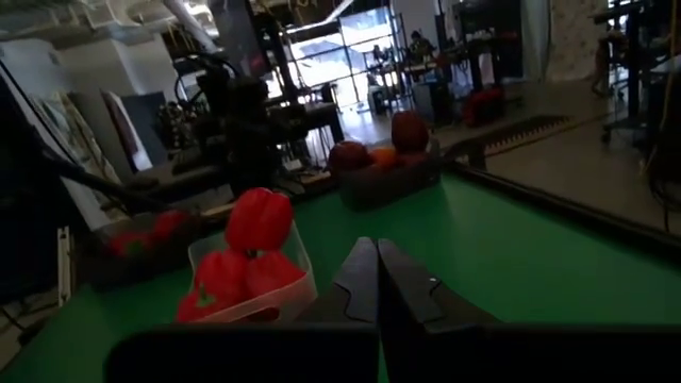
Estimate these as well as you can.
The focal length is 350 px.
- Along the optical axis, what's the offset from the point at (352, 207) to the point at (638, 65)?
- About 2.23 meters further away.
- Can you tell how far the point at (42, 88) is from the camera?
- Roughly 3.56 meters from the viewpoint.
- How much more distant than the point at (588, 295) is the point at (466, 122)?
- Looks like 4.30 meters.
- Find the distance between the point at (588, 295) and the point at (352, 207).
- My estimate is 0.40 meters.
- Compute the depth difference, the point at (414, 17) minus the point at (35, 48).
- The gap is 1.40 meters.
